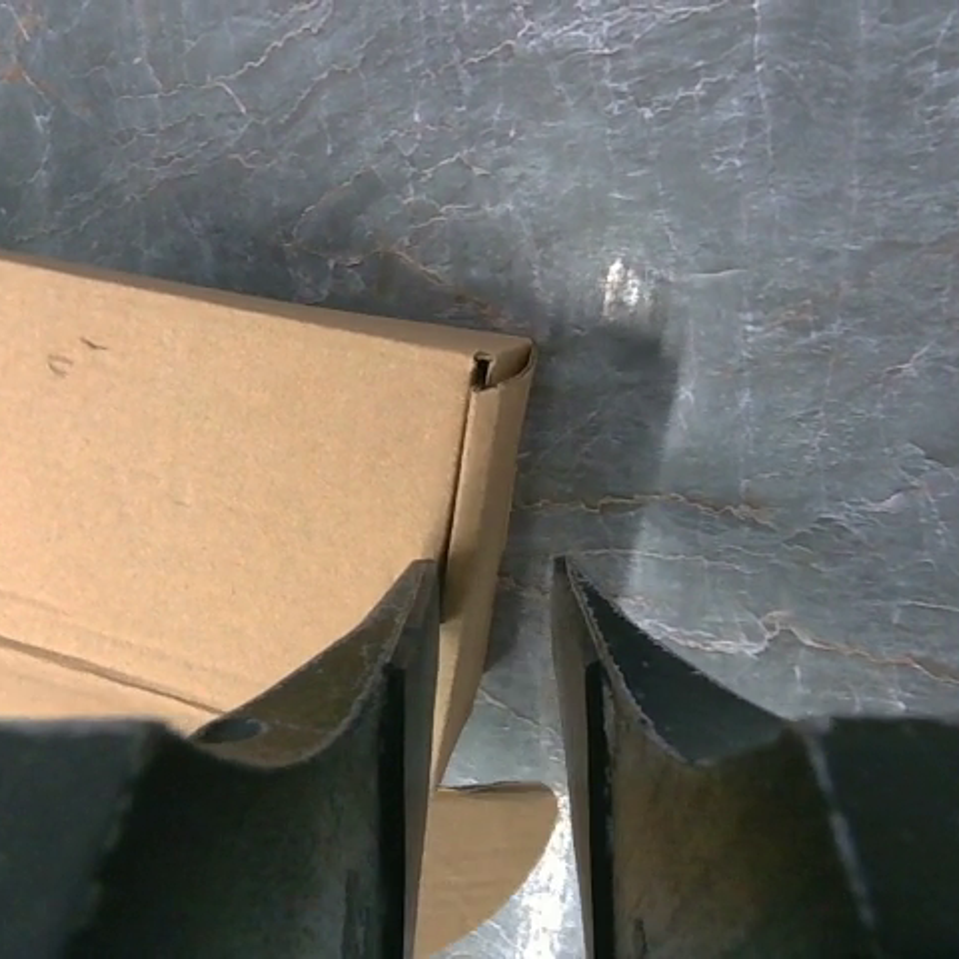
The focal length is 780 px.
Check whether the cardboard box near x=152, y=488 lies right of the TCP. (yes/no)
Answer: No.
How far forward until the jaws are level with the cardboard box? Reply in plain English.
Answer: The gripper's remaining advance to be level with the cardboard box is 0.022m.
